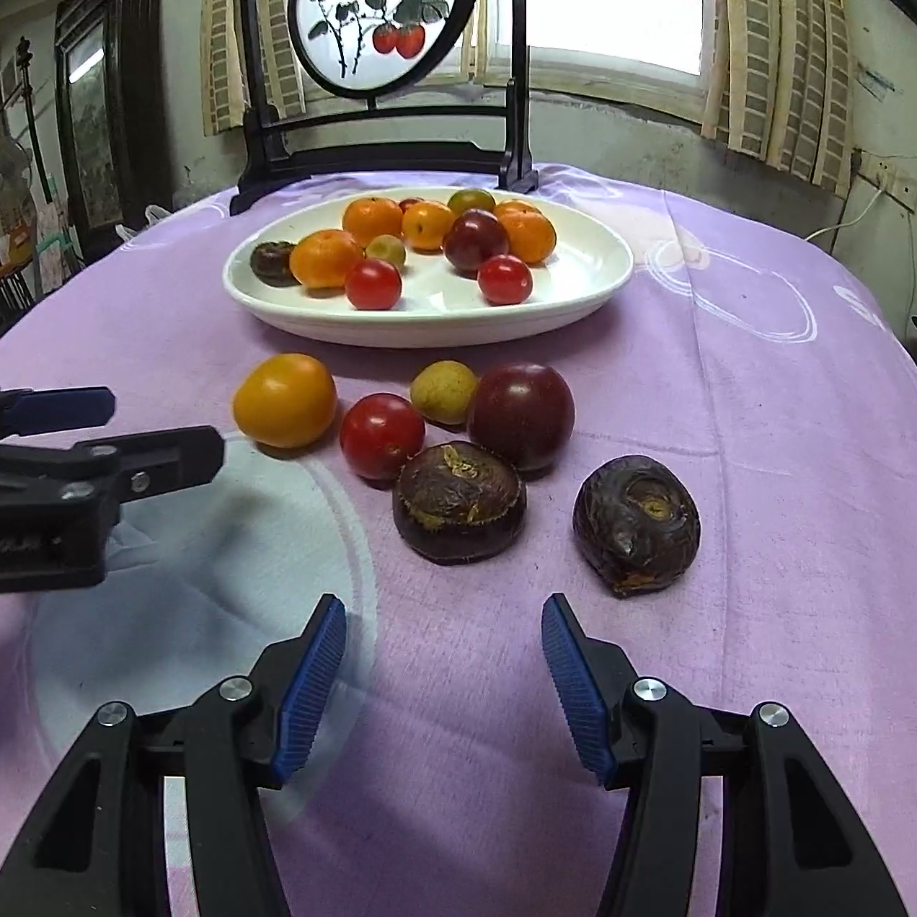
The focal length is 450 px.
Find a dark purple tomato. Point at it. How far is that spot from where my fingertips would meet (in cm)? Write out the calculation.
Where the fingertips would meet: at (448, 614), depth ≈ 12.9 cm
Dark purple tomato: at (520, 415), depth ≈ 14.2 cm
Ahead = object depth − fingertip depth = 14.2 − 12.9 = 1.3 cm
Right of the fingertips ≈ 2.3 cm
Down from the fingertips ≈ -6.1 cm
Straight-line distance = √(ahead² + right² + down²) = √(1.3² + 2.3² + (-6.1)²) = 6.6 cm
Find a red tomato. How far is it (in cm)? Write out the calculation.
Pixel: (382, 435)
Edge pixels: (350, 469), (408, 401)
Apparent size = √((408 − 350)² + (469 − 401)²) = 89 px
True size ≈ 3.1 cm
Distance from the camera = focal length × true size ÷ apparent size = 450 × 3.1 ÷ 89 = 15.7 cm
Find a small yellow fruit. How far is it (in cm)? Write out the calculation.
Pixel: (445, 391)
Edge pixels: (431, 423), (452, 360)
Apparent size = √((452 − 431)² + (423 − 360)²) = 66 px
True size ≈ 2.6 cm
Distance from the camera = focal length × true size ÷ apparent size = 450 × 2.6 ÷ 66 = 17.7 cm
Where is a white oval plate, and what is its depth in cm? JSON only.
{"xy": [573, 303], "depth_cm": 17.5}
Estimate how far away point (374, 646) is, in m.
0.124
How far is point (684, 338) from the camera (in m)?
0.217
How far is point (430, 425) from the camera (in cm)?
17.9
